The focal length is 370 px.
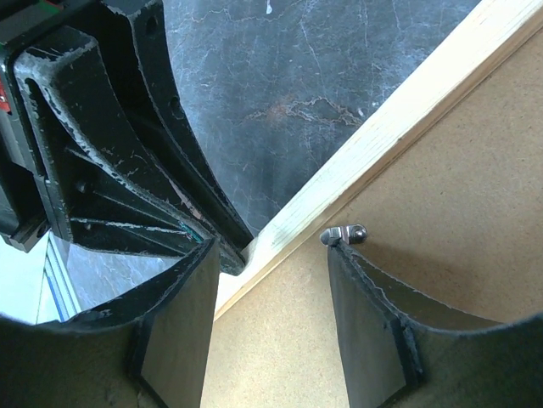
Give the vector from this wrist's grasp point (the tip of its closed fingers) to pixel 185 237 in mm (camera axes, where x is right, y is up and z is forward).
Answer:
(-40, 2, 20)

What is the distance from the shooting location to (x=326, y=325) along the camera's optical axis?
0.159 meters

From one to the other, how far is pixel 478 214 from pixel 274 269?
9.8cm

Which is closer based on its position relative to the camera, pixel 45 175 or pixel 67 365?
pixel 67 365

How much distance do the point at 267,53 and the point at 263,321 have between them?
14.1cm

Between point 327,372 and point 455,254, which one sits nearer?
point 455,254

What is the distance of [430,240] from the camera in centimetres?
12.5

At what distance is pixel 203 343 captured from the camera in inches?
4.50

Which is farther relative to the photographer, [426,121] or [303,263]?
[303,263]

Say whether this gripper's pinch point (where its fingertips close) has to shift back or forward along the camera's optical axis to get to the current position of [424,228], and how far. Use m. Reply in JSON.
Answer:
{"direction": "back", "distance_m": 0.023}

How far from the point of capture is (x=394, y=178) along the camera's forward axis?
13.4 cm

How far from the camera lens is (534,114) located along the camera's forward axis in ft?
0.337

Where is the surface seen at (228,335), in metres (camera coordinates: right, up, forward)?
(-0.024, -0.075, 0.210)

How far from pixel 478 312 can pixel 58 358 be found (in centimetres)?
11.6

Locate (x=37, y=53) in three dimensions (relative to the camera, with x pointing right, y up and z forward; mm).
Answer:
(-61, 39, 96)

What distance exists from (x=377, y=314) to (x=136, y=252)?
0.132 meters

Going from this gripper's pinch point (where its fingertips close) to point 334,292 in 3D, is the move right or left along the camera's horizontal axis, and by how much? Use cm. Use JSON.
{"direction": "right", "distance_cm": 2.2}

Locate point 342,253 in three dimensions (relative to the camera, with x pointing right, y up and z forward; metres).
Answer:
(0.024, -0.017, 0.123)

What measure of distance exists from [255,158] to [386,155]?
0.300 ft

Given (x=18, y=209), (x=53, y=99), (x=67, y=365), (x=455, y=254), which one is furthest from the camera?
(x=18, y=209)

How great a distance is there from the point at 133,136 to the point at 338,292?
92mm

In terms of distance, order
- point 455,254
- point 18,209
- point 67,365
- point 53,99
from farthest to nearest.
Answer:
point 18,209
point 455,254
point 53,99
point 67,365

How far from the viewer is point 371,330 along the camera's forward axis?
0.273ft

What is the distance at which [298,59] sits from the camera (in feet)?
0.593

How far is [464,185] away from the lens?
11.7 cm

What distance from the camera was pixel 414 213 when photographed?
129 mm

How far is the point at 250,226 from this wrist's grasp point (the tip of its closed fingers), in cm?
6.3
